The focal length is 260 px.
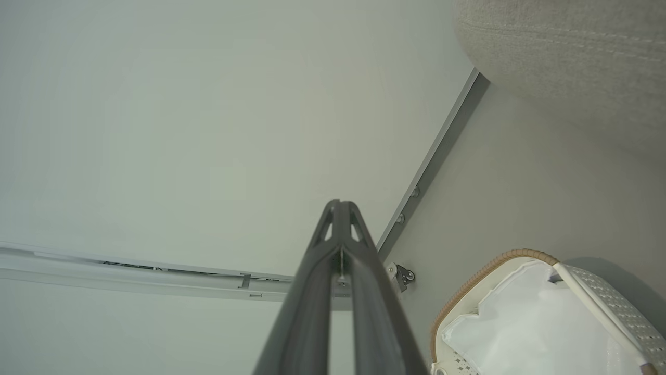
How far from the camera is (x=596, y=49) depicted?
5.96 inches

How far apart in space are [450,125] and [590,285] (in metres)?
0.55

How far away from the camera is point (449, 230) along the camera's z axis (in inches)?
26.61

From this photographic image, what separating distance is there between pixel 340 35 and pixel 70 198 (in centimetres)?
75.6

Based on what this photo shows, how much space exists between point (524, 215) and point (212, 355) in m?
0.76

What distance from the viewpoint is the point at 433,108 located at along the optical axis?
63.6cm

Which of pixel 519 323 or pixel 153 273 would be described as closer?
pixel 519 323

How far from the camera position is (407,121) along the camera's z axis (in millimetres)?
648

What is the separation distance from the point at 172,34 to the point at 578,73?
0.61 m

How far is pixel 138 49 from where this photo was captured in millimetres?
476

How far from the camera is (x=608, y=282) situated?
35.1 centimetres

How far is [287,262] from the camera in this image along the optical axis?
34.19 inches

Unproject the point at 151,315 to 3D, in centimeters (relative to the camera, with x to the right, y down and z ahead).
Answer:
(-45.7, 32.5, 62.6)

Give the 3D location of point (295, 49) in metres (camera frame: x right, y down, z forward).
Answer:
(-0.078, -0.289, 0.531)

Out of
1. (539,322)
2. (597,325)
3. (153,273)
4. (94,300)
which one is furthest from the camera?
(153,273)

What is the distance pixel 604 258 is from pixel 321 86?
0.59 meters

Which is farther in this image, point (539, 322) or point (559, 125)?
point (559, 125)

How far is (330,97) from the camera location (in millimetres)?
592

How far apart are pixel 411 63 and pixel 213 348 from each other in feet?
2.72

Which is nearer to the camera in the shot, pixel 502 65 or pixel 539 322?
pixel 502 65

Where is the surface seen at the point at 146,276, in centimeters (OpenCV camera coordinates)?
(-53.4, 25.9, 72.0)

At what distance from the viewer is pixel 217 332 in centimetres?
64.9

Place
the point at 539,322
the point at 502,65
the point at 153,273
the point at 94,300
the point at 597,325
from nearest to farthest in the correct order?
1. the point at 502,65
2. the point at 597,325
3. the point at 539,322
4. the point at 94,300
5. the point at 153,273
